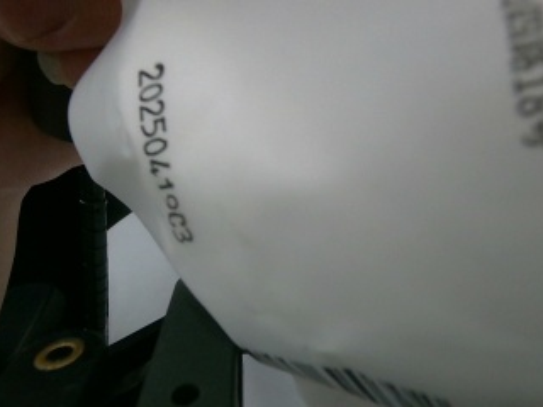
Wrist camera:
Q: What's the length of the vector from the spot at pixel <60, 311> to the spot at pixel <143, 284> in cm?
A: Estimated: 6.4 cm.
Q: Is it the case that the spot at pixel <117, 299> is closer to the camera than the spot at pixel <116, 258>? Reply YES or NO.
A: YES
Q: checking depth order, the spot at pixel <145, 243> or the spot at pixel <60, 311> nearer the camera?
A: The spot at pixel <60, 311>, by the look of it.
